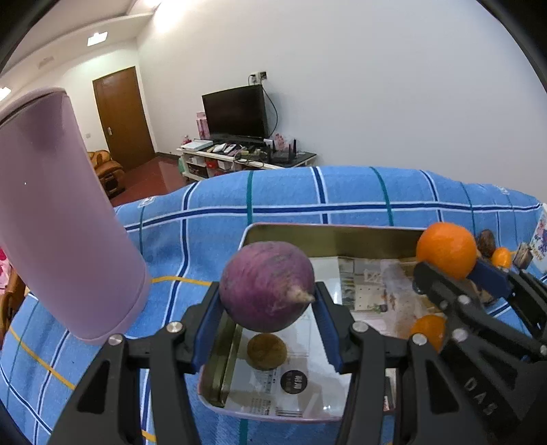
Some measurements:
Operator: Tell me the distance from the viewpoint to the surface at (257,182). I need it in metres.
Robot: 0.234 metres from the camera.
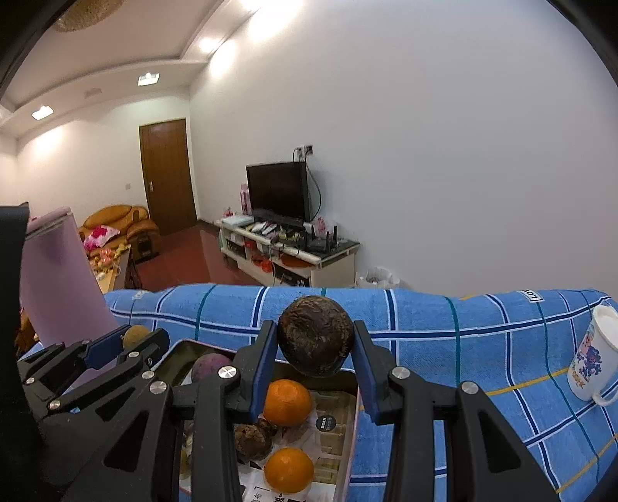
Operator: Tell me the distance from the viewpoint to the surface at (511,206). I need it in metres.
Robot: 0.780 metres from the camera.
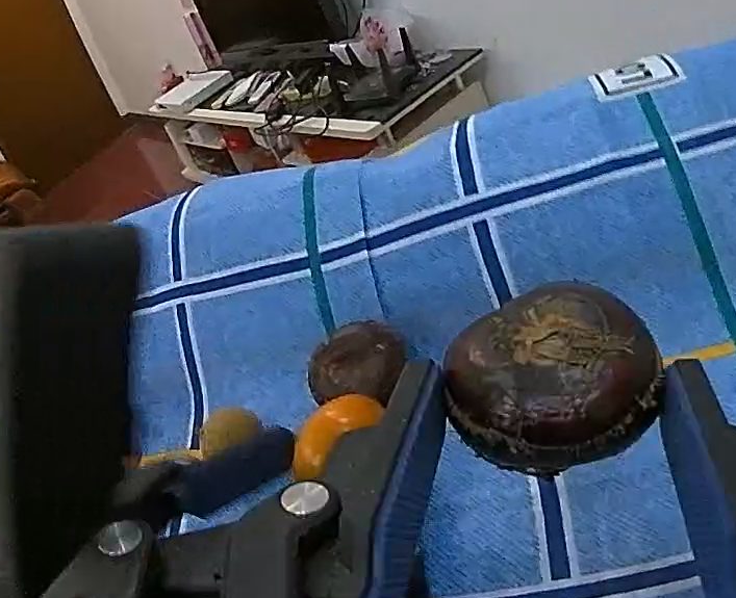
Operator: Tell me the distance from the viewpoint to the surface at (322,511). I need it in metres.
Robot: 0.083 metres from the camera.
